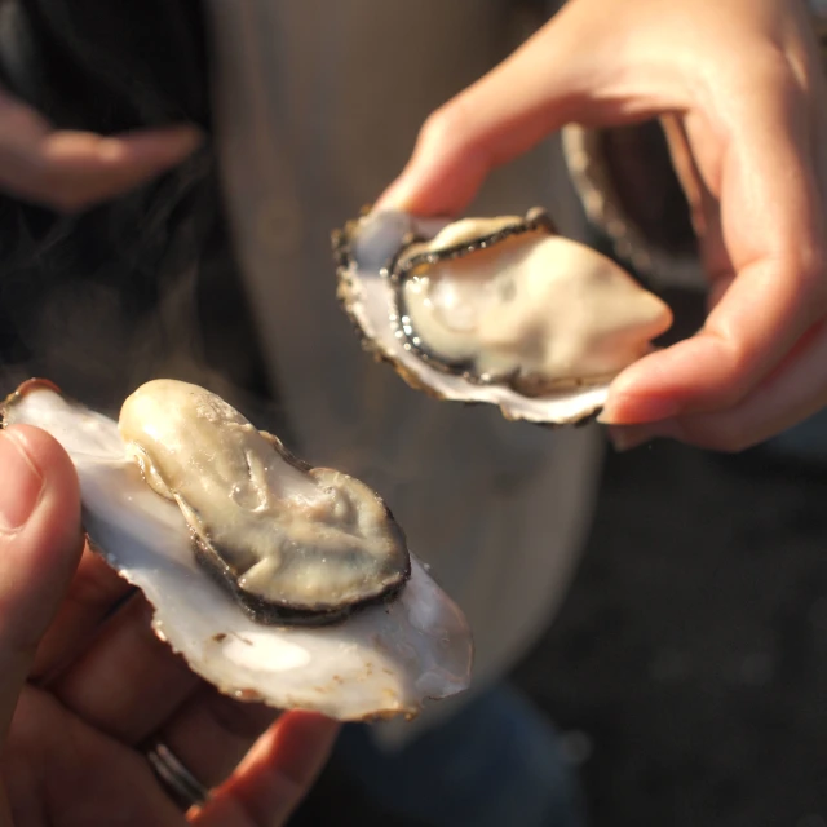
Query: Determine whether the oyster at <494, 310> is narrower than 3.4 centimeters.
Result: no
